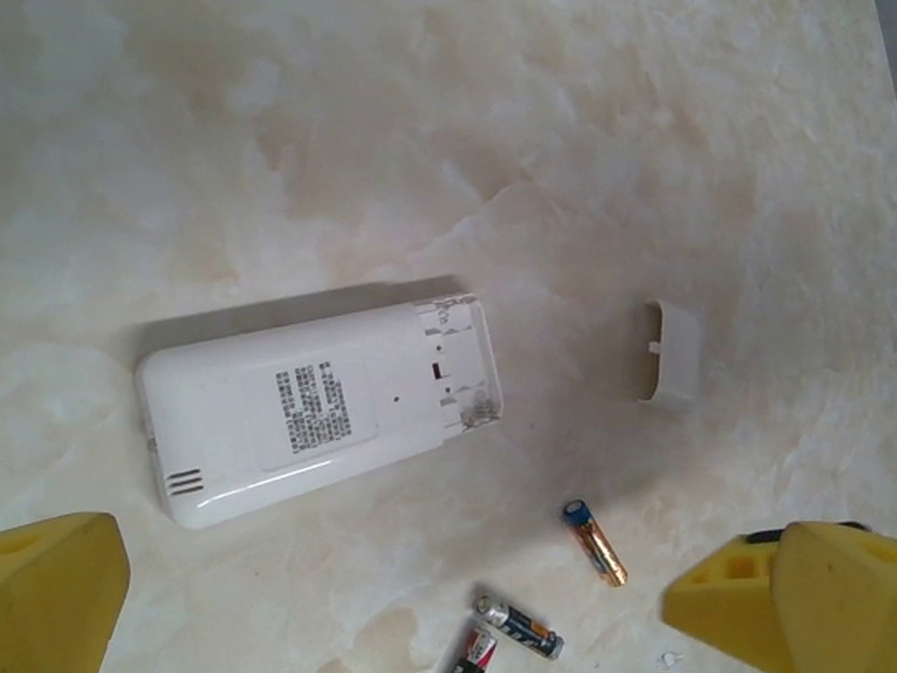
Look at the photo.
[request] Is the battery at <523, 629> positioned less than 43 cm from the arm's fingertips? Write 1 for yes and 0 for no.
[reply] 1
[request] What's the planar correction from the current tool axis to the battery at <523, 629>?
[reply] right by 2.9 cm / down by 14.8 cm
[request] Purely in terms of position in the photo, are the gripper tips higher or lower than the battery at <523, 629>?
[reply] higher
